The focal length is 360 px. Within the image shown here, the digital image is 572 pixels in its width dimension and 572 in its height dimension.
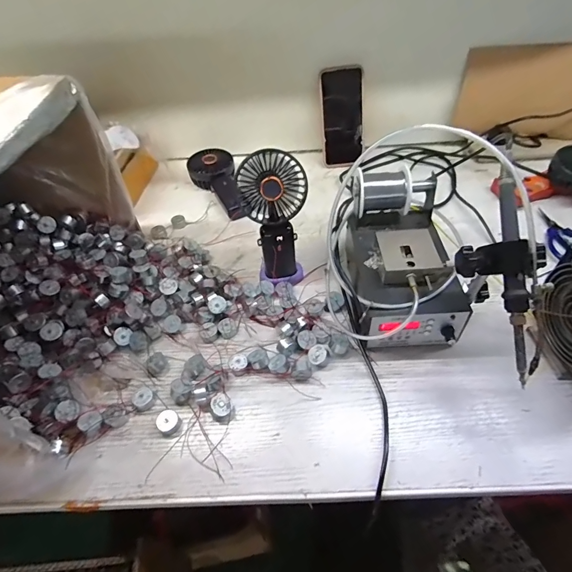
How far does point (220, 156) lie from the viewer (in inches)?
27.16

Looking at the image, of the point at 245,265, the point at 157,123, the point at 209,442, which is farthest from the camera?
the point at 157,123

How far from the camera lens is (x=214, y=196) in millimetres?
657

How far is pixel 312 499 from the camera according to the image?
1.139 ft

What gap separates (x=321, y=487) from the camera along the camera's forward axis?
13.84 inches

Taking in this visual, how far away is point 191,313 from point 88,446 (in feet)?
0.61

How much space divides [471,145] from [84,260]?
0.72 m

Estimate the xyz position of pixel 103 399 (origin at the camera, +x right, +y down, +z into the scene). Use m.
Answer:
(-0.212, 0.132, 0.423)

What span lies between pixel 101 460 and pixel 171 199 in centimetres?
45.8

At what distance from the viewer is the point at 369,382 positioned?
0.42m

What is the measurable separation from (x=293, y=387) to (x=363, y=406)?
0.264ft

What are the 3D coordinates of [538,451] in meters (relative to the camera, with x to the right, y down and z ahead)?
(0.251, 0.165, 0.362)

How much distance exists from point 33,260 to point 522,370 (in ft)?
1.89

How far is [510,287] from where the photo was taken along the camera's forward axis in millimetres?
331

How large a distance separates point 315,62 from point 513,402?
0.59 meters

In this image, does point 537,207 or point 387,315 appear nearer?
point 387,315

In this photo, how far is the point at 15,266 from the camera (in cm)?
47.2

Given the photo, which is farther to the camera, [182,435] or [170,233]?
[170,233]

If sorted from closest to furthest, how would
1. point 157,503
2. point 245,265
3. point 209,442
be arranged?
point 157,503 → point 209,442 → point 245,265

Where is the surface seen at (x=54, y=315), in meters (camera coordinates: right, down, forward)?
(-0.294, 0.038, 0.463)

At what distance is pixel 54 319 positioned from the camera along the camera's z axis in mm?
459

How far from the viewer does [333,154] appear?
94.3 cm

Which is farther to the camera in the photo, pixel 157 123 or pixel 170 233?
pixel 157 123
